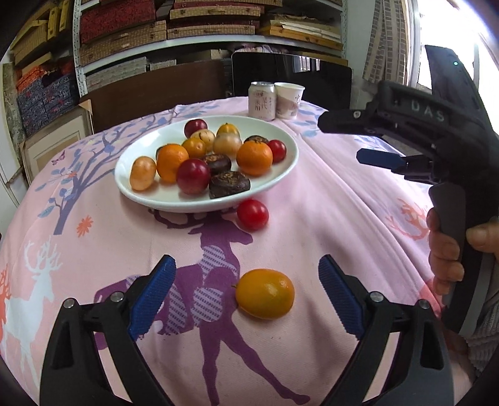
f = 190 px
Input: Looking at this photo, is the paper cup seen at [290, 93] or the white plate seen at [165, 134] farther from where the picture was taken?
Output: the paper cup
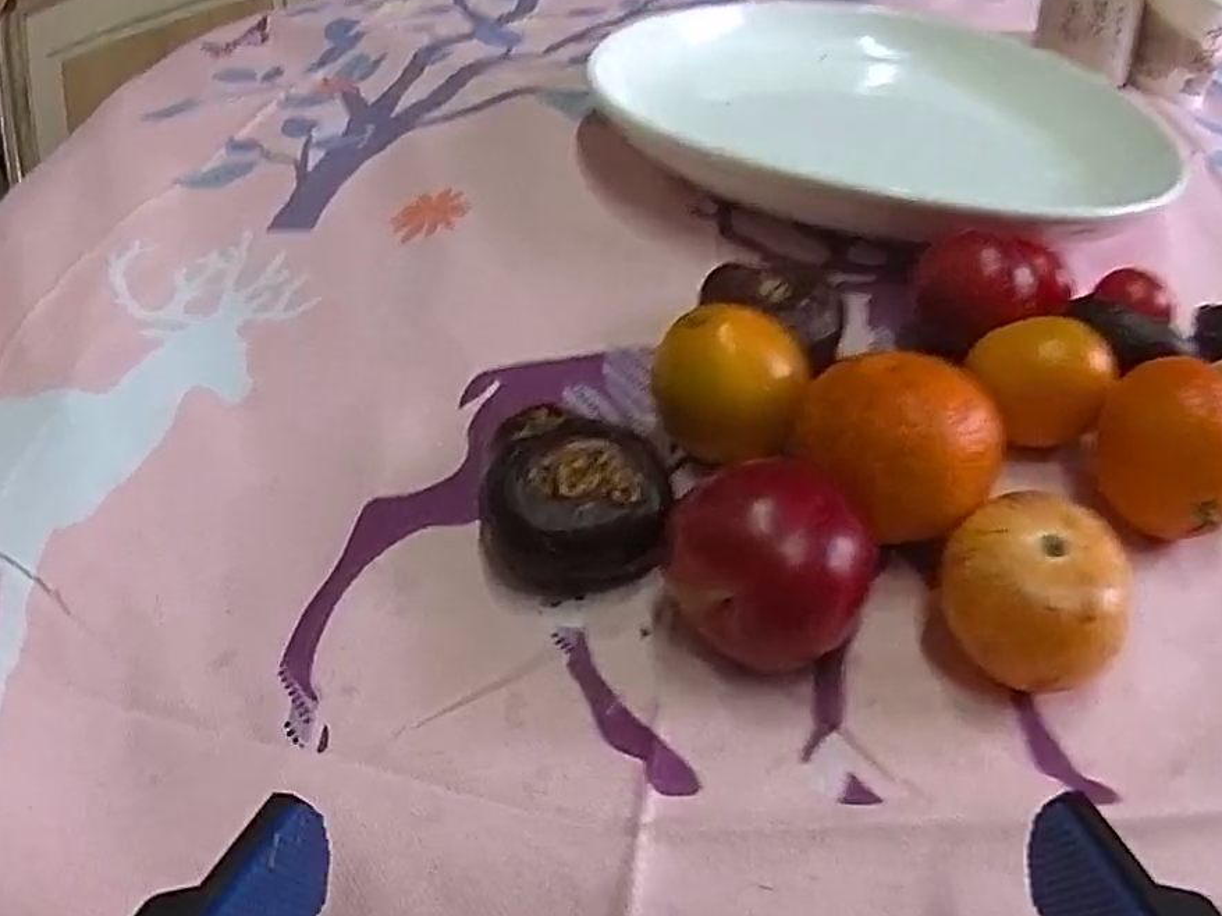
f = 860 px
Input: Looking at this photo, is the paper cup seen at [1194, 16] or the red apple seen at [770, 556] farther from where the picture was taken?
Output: the paper cup
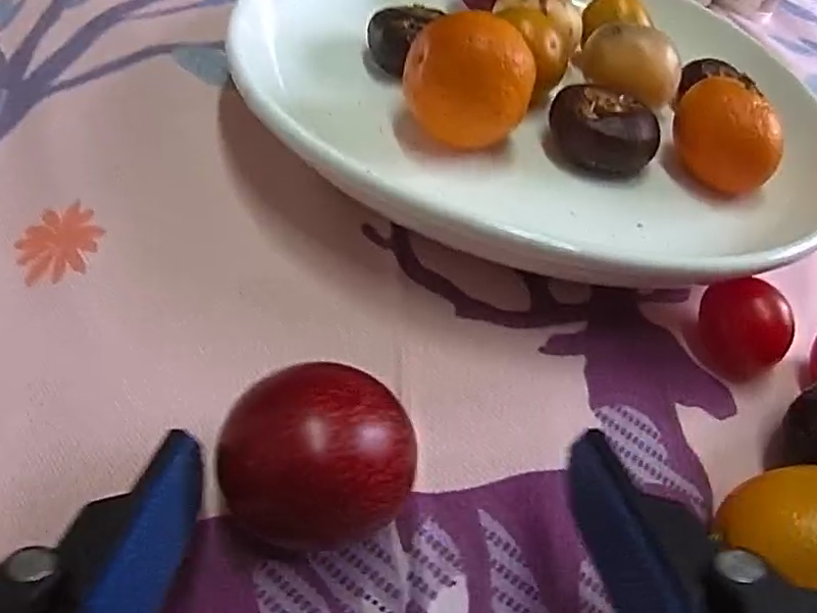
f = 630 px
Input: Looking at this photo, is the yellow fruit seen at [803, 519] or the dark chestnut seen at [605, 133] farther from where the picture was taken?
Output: the dark chestnut
